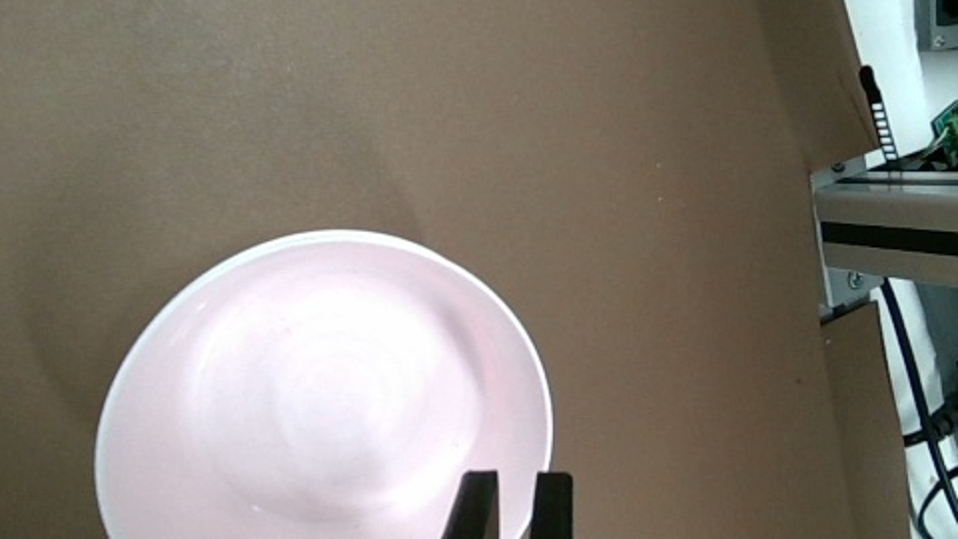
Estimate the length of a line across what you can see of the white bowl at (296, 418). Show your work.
True span ≈ 11.9 cm
Edge pixels: (97, 472), (538, 361)
Span in pixels = √((538 - 97)² + (472 - 361)²) = 455 px
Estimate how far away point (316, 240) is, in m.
0.218
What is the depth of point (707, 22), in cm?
33.7
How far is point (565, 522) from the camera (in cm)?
13.9
